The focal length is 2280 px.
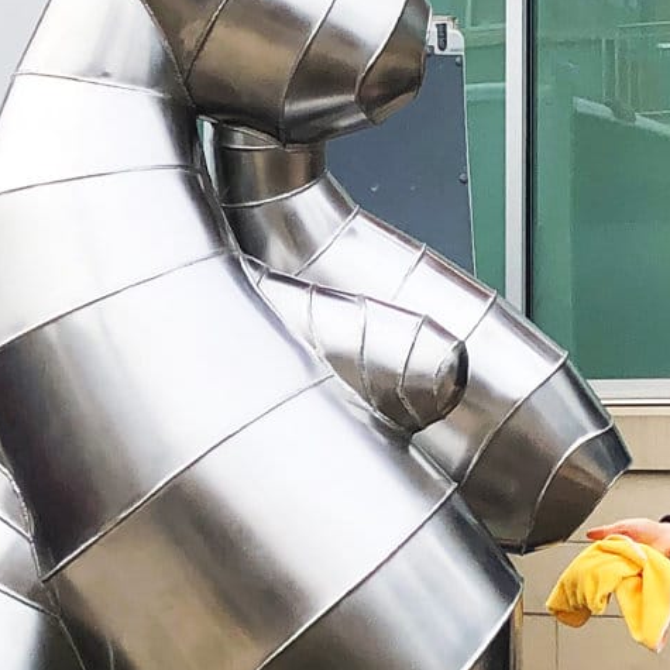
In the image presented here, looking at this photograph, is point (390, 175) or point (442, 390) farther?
point (390, 175)

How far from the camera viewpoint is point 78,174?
11.1 ft

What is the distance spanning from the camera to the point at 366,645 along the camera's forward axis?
10.6ft

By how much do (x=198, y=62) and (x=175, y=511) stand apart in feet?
2.28

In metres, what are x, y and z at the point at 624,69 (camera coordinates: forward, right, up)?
(7.77, 0.98, 0.90)

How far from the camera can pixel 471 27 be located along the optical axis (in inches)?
316

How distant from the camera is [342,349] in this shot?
134 inches

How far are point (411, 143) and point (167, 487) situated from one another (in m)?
3.49

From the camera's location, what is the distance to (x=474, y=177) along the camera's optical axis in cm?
794

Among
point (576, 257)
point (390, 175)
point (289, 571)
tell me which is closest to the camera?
point (289, 571)

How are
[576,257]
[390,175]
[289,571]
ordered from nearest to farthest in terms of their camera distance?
1. [289,571]
2. [390,175]
3. [576,257]

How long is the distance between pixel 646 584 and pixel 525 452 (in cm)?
37

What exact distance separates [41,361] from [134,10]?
565 mm

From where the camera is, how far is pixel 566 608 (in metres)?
3.90

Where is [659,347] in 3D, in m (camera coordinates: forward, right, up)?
(7.59, 1.08, -0.04)

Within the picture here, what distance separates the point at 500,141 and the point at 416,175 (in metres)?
1.39

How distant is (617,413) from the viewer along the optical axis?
290 inches

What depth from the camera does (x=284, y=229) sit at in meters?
3.66

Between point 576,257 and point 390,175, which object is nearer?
point 390,175

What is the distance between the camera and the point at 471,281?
12.4 ft

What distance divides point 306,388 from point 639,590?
84 cm

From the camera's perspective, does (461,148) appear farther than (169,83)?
Yes

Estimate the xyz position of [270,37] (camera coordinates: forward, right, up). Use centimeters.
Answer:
(340, -10, 44)
